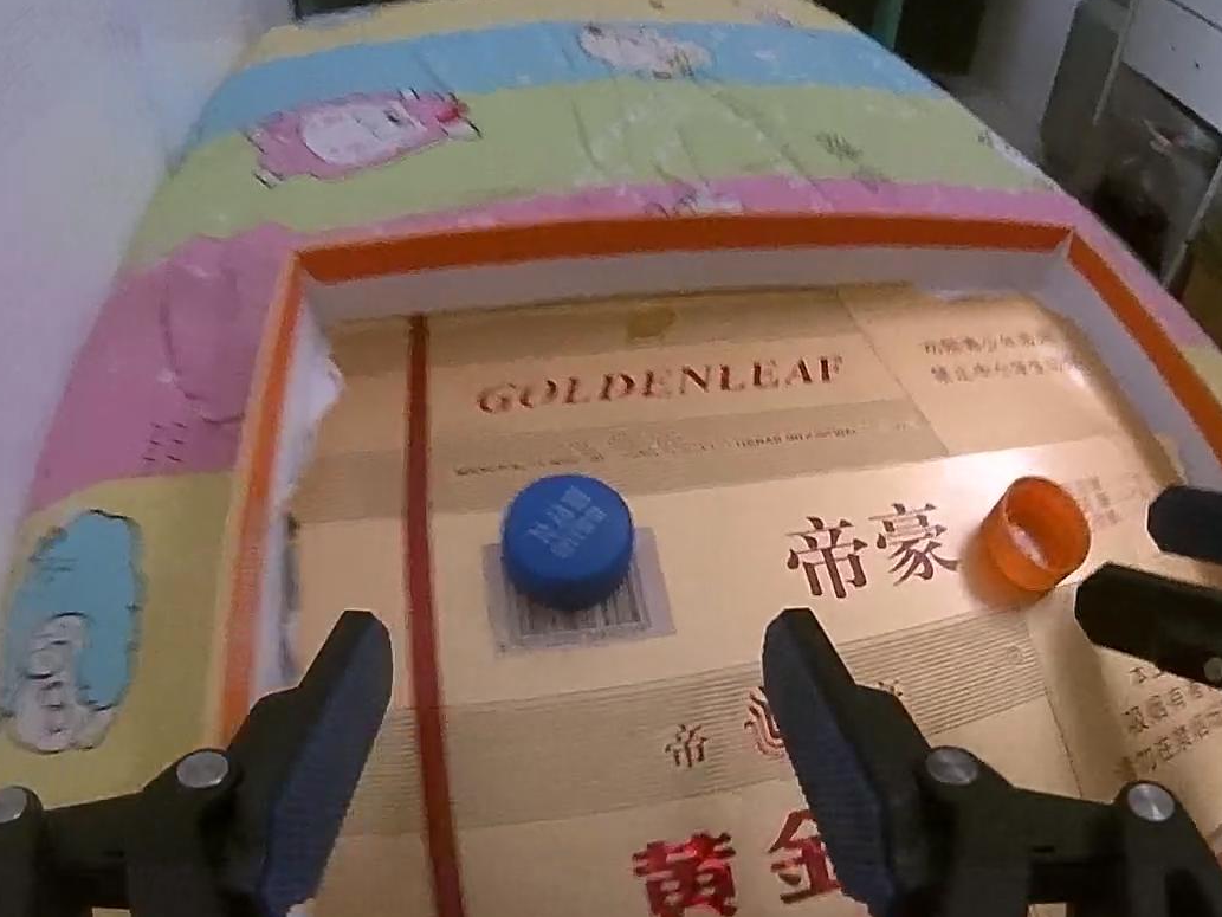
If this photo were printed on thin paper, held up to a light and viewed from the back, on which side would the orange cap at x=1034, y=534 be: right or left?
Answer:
left
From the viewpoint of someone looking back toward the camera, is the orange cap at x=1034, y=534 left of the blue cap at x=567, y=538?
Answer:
yes
